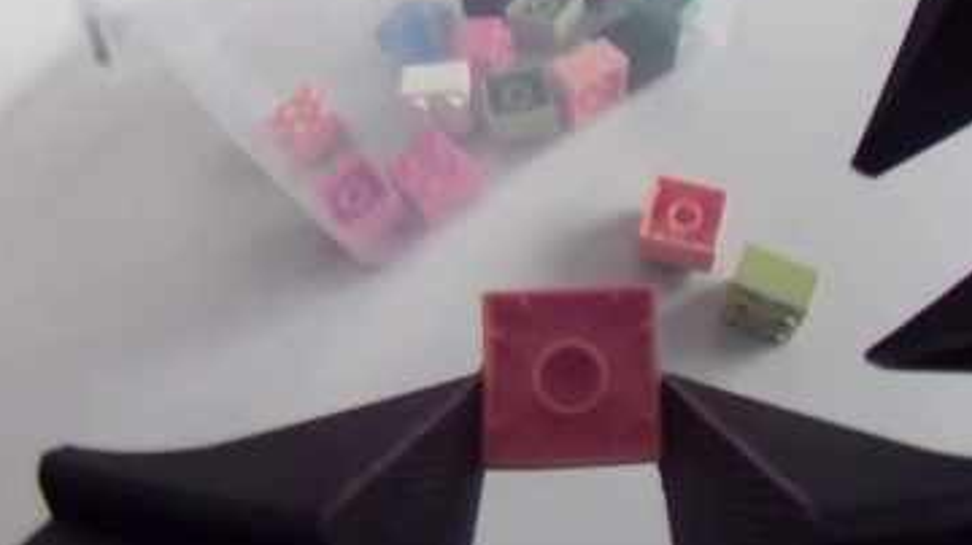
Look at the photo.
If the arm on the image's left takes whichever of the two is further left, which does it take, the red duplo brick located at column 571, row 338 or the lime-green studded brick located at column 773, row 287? the red duplo brick
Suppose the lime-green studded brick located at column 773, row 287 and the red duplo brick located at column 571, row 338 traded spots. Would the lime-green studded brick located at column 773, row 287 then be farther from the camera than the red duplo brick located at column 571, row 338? no
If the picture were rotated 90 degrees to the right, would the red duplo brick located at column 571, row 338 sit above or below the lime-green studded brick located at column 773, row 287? above
